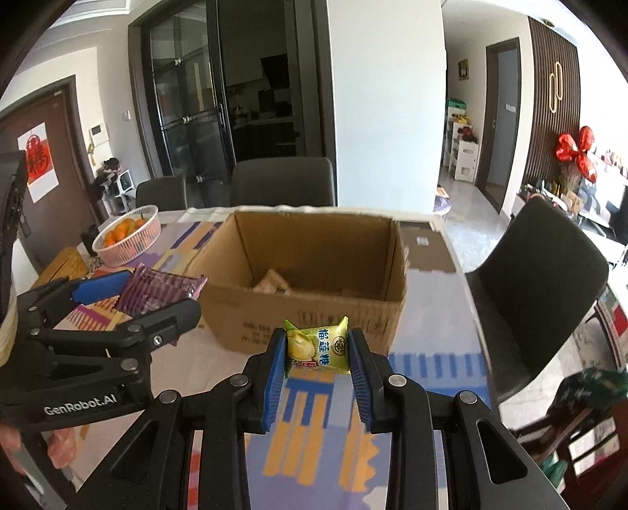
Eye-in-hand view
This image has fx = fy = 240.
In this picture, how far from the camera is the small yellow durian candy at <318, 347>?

4.3 inches

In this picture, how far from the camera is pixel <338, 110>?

42.9 inches

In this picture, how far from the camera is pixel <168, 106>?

50.9 inches

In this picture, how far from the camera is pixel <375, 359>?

3.6 inches

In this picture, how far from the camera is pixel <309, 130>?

54.5 inches

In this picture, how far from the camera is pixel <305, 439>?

9.3 inches

